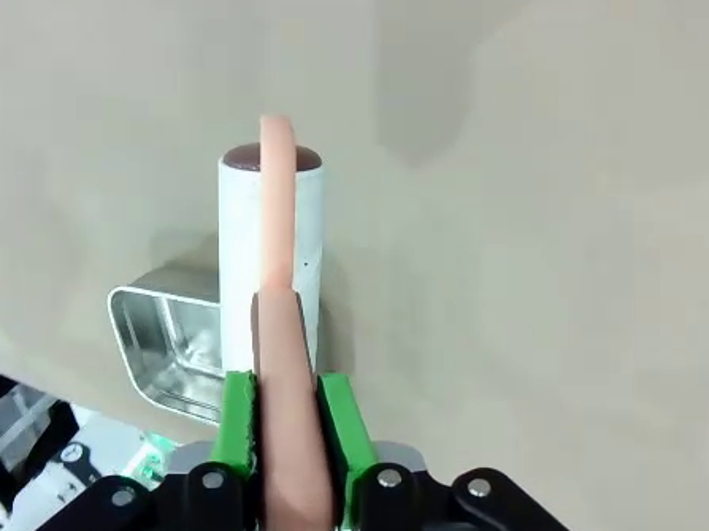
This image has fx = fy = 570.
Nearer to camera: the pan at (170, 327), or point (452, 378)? Point (452, 378).
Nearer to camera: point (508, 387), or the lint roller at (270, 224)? The lint roller at (270, 224).
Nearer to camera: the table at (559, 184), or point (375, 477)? Point (375, 477).
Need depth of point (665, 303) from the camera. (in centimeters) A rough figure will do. Approximately 33 centimeters.
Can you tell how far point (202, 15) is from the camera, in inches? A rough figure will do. Approximately 14 inches.
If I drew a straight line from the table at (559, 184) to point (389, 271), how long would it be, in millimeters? Approximately 131 millimeters.
